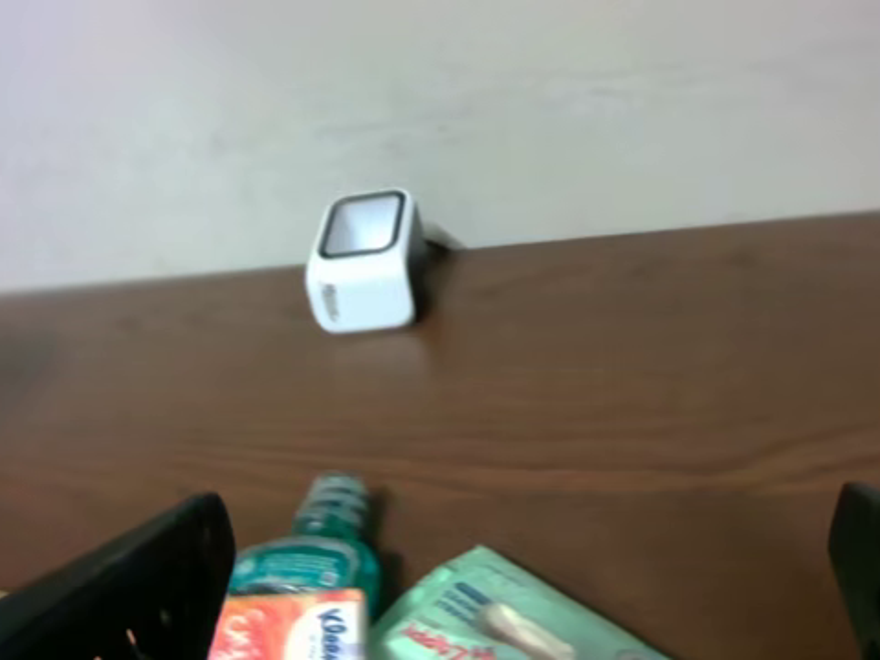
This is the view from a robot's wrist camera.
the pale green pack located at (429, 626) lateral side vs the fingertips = left
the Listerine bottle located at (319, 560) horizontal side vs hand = left
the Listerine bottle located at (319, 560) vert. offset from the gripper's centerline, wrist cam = 13 centimetres down
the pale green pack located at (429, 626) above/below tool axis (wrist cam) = 13 centimetres down
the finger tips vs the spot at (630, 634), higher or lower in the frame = higher
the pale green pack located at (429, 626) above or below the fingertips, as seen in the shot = below
